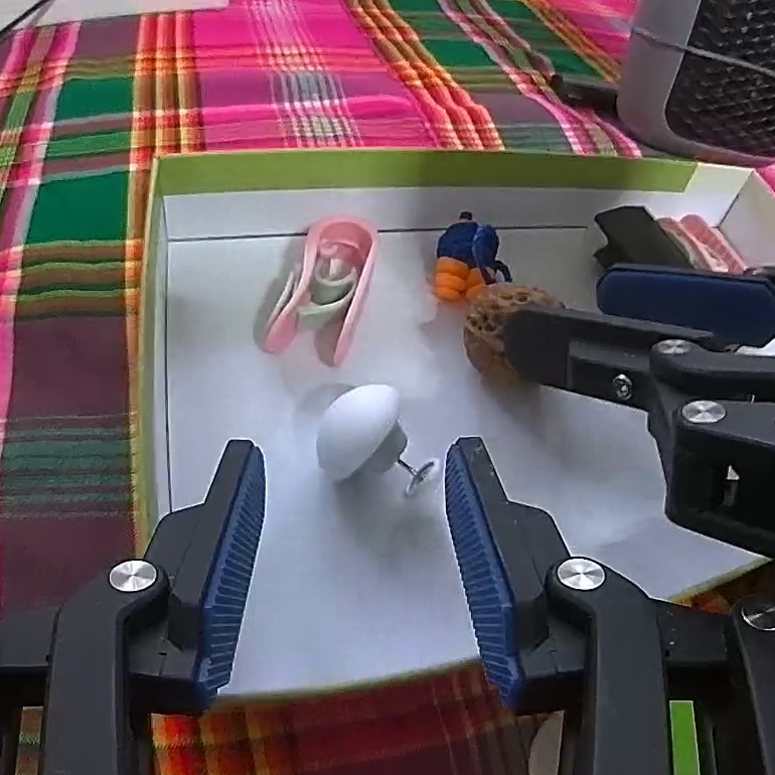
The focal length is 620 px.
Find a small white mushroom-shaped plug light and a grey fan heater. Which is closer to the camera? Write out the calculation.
Small white mushroom-shaped plug light: at (361, 434), depth ≈ 13.5 cm
Grey fan heater: at (736, 20), depth ≈ 22.3 cm
Comparison: 13.5 < 22.3
Answer: small white mushroom-shaped plug light
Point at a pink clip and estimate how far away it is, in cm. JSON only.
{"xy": [339, 248], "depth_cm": 18.4}
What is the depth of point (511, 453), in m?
0.163
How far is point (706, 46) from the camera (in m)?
0.233
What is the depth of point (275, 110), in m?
0.261
